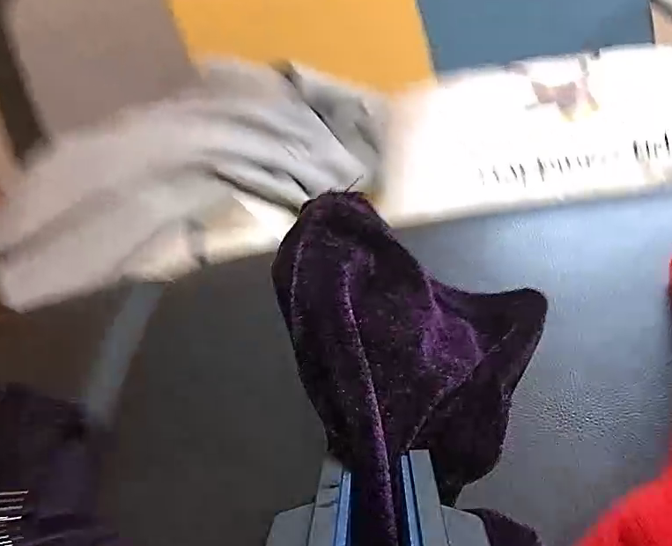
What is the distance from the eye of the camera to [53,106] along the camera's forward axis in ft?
3.051

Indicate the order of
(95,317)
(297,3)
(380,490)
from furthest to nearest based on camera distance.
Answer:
(297,3) > (95,317) > (380,490)

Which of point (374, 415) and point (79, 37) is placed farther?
point (79, 37)

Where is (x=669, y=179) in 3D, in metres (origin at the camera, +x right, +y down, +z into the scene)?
(0.333, -0.102, 0.468)

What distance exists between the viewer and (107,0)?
80.2 cm

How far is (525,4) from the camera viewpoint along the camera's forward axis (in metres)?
0.712

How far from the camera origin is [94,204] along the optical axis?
72.5cm

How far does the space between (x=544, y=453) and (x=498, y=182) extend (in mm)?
358

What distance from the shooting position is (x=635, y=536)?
0.436 feet

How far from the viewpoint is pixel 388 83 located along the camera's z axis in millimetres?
813

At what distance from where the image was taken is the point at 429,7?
0.739 meters

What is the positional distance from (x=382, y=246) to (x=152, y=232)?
0.583 m

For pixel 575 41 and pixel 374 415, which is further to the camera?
pixel 575 41

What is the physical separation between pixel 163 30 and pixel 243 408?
28.97 inches

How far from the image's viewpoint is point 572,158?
521mm

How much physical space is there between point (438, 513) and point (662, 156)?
1.770 ft

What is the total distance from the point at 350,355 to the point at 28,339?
1.537ft

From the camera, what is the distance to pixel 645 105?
53.7cm

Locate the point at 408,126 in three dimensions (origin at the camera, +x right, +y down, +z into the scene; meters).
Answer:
(0.091, -0.191, 0.682)

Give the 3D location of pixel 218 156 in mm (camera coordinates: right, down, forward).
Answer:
(-154, -154, 692)

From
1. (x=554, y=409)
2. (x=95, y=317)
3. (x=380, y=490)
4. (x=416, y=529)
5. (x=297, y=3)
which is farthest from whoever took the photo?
(x=297, y=3)

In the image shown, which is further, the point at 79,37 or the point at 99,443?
the point at 79,37

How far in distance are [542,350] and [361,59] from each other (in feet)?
2.100
